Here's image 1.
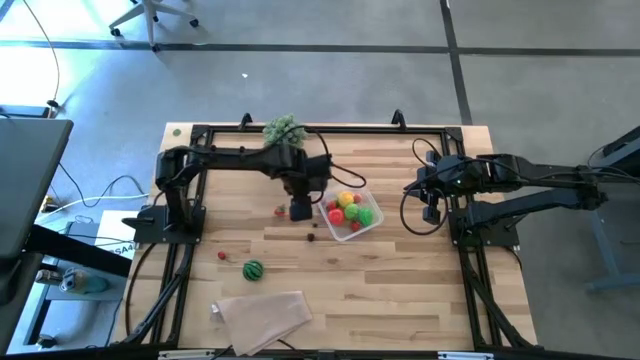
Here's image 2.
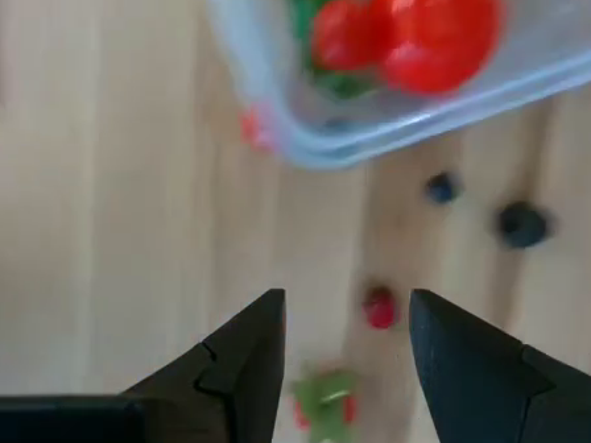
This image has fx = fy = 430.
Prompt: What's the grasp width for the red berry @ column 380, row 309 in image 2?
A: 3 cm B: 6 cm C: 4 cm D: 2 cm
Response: D: 2 cm

